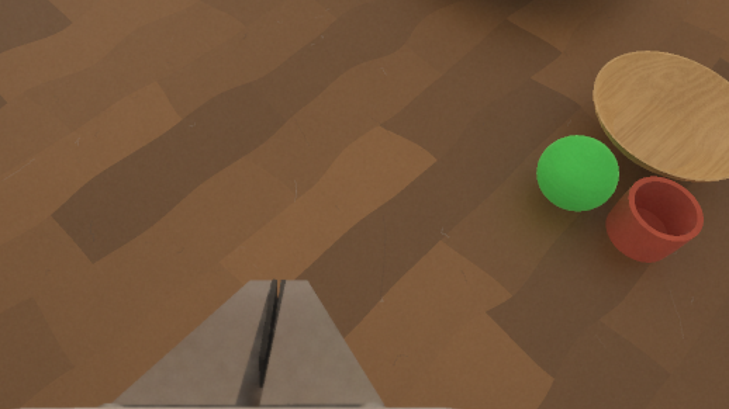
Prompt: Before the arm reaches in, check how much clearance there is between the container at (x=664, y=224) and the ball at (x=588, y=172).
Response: 0.2 in.

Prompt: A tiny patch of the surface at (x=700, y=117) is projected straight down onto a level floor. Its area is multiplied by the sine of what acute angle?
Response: 48°.

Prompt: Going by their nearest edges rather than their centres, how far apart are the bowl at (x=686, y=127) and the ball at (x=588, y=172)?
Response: 0.3 in.

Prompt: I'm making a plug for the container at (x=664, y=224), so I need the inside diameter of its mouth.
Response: 1.2 in.

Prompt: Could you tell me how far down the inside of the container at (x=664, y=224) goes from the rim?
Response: 1.0 in.

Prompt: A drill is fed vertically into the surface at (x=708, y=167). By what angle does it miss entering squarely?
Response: 44°.

